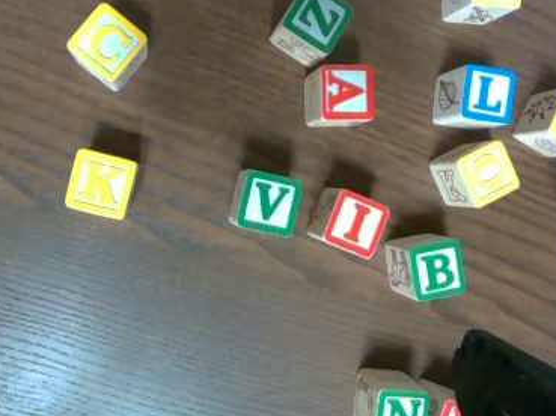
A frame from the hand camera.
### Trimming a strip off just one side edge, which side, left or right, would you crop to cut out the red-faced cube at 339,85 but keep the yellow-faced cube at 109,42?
right

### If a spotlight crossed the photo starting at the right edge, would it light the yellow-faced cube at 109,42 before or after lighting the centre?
after

